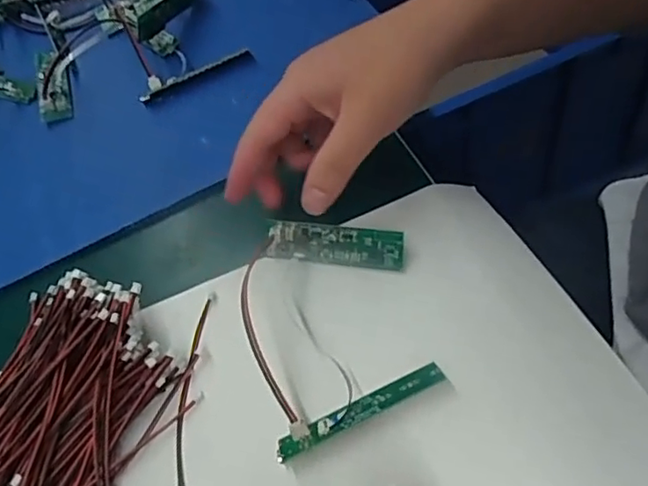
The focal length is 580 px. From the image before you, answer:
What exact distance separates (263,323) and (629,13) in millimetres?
274

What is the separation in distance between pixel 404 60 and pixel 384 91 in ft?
0.067

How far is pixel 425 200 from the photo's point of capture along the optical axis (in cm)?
33.9

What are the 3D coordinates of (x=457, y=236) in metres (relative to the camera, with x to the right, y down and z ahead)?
(0.075, -0.003, 0.325)

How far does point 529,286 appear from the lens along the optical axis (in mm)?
306

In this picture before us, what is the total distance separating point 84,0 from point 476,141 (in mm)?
502

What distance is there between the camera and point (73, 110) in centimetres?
43.2

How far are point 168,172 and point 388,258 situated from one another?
16.5cm

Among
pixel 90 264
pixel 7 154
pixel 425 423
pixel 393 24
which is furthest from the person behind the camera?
pixel 7 154

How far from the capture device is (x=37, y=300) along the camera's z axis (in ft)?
1.141

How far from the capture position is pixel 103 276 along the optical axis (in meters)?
0.366

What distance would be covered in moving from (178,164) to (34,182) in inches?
4.08

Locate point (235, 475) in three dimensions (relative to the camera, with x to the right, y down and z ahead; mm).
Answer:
(-41, 108, 273)

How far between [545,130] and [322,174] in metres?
0.587

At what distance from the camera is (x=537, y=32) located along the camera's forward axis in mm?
324

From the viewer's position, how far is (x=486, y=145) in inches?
31.03

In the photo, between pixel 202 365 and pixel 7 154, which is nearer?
pixel 202 365

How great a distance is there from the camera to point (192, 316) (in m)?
0.320

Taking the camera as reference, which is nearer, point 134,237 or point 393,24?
point 393,24

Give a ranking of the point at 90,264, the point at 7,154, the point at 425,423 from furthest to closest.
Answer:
the point at 7,154, the point at 90,264, the point at 425,423

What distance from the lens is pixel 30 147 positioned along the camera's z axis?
421mm

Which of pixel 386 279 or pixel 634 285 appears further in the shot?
pixel 634 285

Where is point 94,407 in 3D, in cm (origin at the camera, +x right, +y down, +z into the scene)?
(-11.1, 8.0, 28.5)
